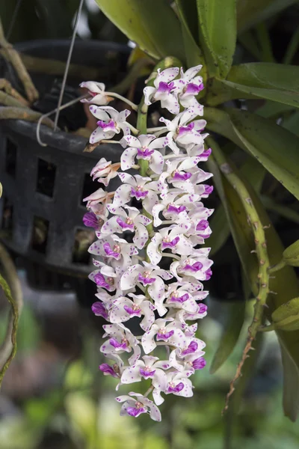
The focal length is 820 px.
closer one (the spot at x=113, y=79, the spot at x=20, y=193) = spot at x=20, y=193
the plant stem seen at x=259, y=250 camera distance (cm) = 58
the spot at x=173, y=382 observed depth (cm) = 53
